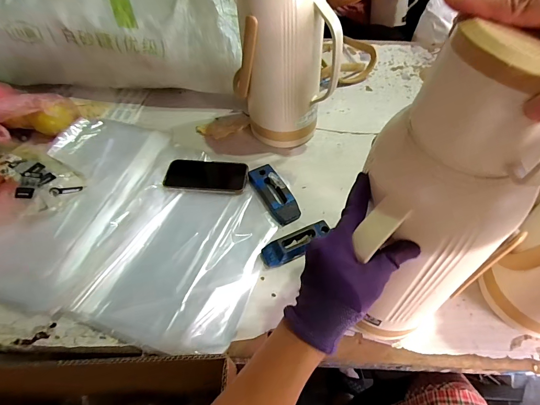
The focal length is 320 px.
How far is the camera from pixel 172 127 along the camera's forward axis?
80.0 cm

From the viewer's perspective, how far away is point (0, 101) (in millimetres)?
667

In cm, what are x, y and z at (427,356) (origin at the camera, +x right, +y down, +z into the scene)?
(23.9, 23.3, 45.8)

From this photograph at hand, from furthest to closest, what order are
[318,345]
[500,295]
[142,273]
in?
[142,273]
[500,295]
[318,345]

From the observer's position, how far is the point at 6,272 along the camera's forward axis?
0.562 meters

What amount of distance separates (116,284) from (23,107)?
0.422 metres

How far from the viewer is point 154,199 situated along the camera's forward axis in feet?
2.104

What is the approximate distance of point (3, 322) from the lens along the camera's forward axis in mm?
516

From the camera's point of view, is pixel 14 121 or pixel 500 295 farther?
pixel 14 121

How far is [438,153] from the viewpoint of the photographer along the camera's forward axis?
23.3 cm

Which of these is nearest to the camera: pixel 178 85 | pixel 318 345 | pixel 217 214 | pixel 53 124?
pixel 318 345

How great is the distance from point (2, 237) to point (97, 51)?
421mm

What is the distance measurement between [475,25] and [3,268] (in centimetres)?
70.7

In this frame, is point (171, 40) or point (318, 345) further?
point (171, 40)

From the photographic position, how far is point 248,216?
2.027 ft

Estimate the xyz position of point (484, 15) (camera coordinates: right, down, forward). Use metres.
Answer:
(0.138, -0.120, 0.190)

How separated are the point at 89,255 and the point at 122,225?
0.070 metres

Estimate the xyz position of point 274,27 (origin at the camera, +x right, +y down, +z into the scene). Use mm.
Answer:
(11, -284, 520)

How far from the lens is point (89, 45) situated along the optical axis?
729 millimetres

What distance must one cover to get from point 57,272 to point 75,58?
1.581ft

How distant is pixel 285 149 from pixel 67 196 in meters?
0.437

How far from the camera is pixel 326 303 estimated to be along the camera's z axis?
267 mm
